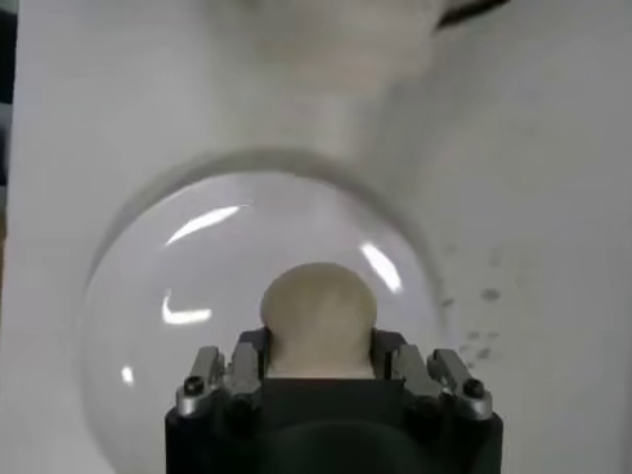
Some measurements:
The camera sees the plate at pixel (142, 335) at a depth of 36 cm.
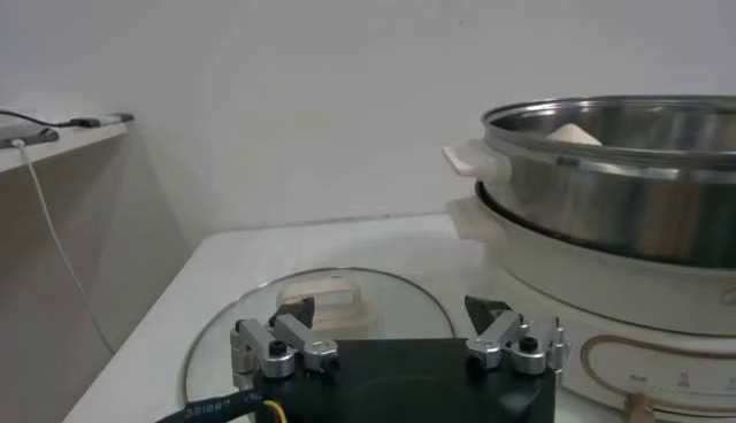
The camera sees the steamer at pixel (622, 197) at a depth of 24 cm.
